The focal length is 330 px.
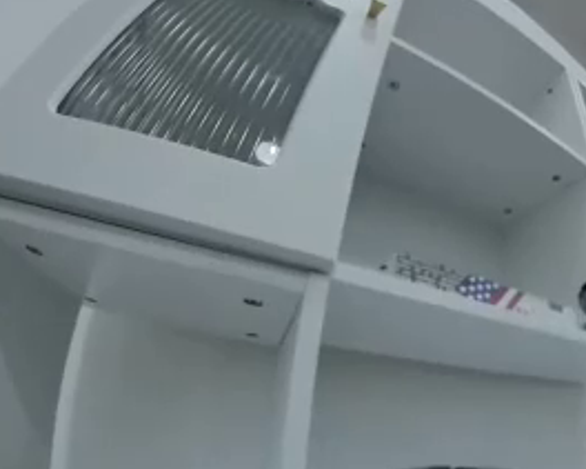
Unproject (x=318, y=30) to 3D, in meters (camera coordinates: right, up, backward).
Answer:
(0.013, 0.220, -0.359)

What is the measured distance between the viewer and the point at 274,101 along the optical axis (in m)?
0.301

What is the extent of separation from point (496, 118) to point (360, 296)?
369 millimetres

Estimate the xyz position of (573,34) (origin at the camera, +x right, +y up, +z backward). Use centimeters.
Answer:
(332.7, 297.0, -322.6)

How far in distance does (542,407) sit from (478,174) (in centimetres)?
48.3

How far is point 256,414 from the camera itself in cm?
41.3

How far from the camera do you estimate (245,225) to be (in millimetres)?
238

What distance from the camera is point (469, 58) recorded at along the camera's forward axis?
0.664 m

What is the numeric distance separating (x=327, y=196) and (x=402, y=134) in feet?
1.057

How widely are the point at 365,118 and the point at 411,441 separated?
446 millimetres

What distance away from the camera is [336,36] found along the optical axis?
0.352 meters

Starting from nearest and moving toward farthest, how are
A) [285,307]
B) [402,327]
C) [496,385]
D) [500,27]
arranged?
[285,307] → [402,327] → [496,385] → [500,27]

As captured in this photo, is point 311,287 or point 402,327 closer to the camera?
point 311,287

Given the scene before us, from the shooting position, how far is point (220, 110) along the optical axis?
0.946 ft

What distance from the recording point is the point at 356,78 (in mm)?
330

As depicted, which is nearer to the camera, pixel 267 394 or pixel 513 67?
pixel 267 394

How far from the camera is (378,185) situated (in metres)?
0.598

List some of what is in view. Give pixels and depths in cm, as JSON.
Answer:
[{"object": "book", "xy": [449, 281], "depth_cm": 28.4}]
